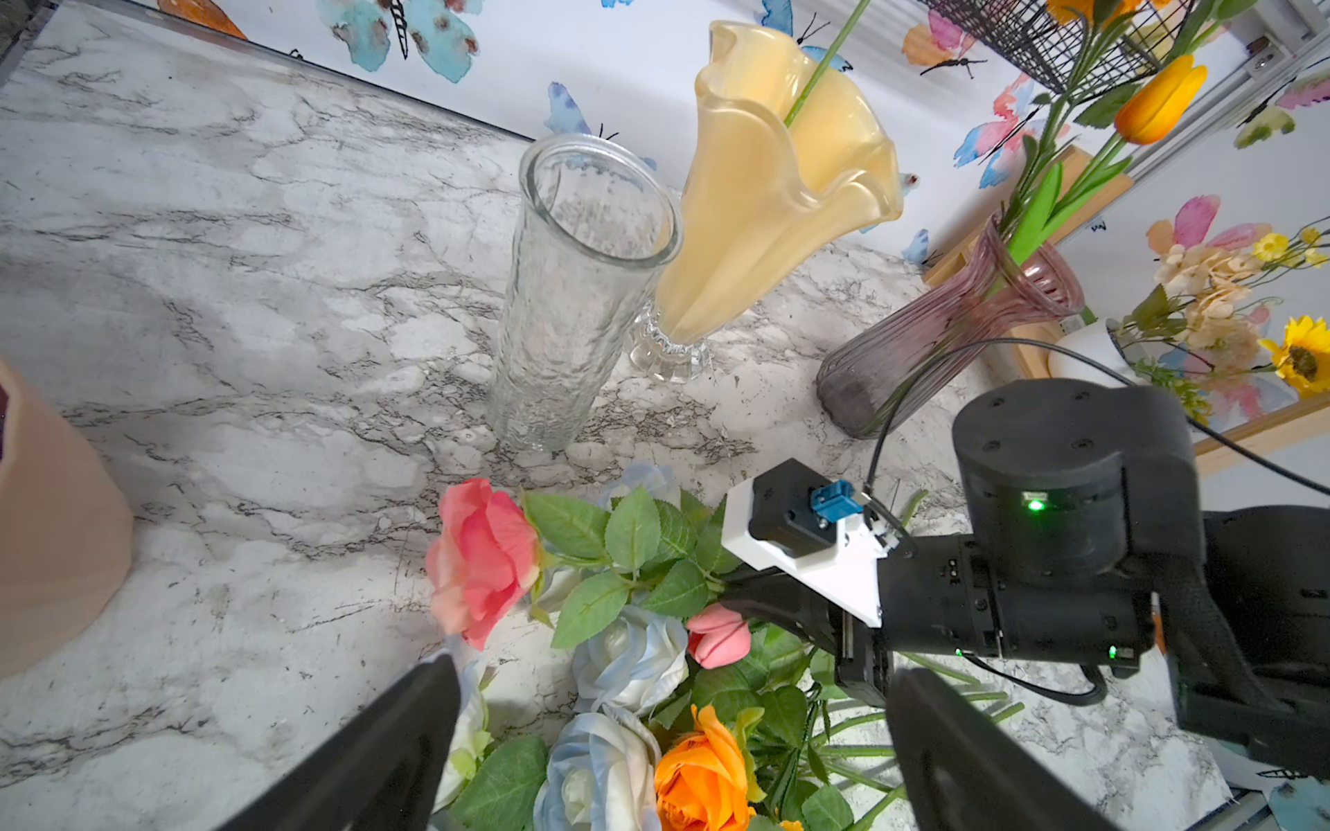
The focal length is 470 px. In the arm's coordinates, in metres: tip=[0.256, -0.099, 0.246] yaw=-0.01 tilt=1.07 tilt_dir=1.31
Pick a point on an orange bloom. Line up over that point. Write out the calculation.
Orange bloom: pixel (699, 774)
Going straight down, the gripper lands at: (509, 714)
Gap right in the picture: about 0.084 m
Gap up in the picture: about -0.024 m
Picture right, in the arm's axes = (cos(yaw), sin(yaw)) = (cos(-0.01), sin(-0.01)) = (1.000, -0.010)
Picture up, in the arm's axes = (-sin(yaw), cos(yaw)) = (0.010, 1.000)
Move = gap right * picture right + gap up * picture up = 0.084 * (1.000, -0.010) + (-0.024) * (0.010, 1.000) = (0.084, -0.025) m
Target = tip + move = (0.256, -0.099) + (0.084, -0.025) = (0.340, -0.124) m
Distance to move = sqrt(0.084^2 + (-0.025)^2) = 0.088 m
Already lined up (within 0.02 m)? 0.088 >= 0.02, so no
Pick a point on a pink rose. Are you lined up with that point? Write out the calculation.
Pink rose: pixel (722, 638)
Going straight down, the gripper lands at: (509, 714)
Gap right in the picture: about 0.107 m
Gap up in the picture: about 0.036 m
Picture right, in the arm's axes = (cos(yaw), sin(yaw)) = (cos(-0.01), sin(-0.01)) = (1.000, -0.010)
Picture up, in the arm's axes = (-sin(yaw), cos(yaw)) = (0.010, 1.000)
Move = gap right * picture right + gap up * picture up = 0.107 * (1.000, -0.010) + 0.036 * (0.010, 1.000) = (0.107, 0.035) m
Target = tip + move = (0.256, -0.099) + (0.107, 0.035) = (0.363, -0.064) m
Distance to move = sqrt(0.107^2 + 0.035^2) = 0.113 m
Lined up (within 0.02 m)? 0.113 >= 0.02, so no
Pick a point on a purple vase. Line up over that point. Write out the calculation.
Purple vase: pixel (999, 296)
Going straight down, the gripper lands at: (509, 714)
Gap right in the picture: about 0.280 m
Gap up in the picture: about 0.248 m
Picture right, in the arm's axes = (cos(yaw), sin(yaw)) = (cos(-0.01), sin(-0.01)) = (1.000, -0.010)
Picture up, in the arm's axes = (-sin(yaw), cos(yaw)) = (0.010, 1.000)
Move = gap right * picture right + gap up * picture up = 0.280 * (1.000, -0.010) + 0.248 * (0.010, 1.000) = (0.282, 0.245) m
Target = tip + move = (0.256, -0.099) + (0.282, 0.245) = (0.538, 0.146) m
Distance to move = sqrt(0.282^2 + 0.245^2) = 0.374 m
Already lined up (within 0.02 m)? 0.374 >= 0.02, so no
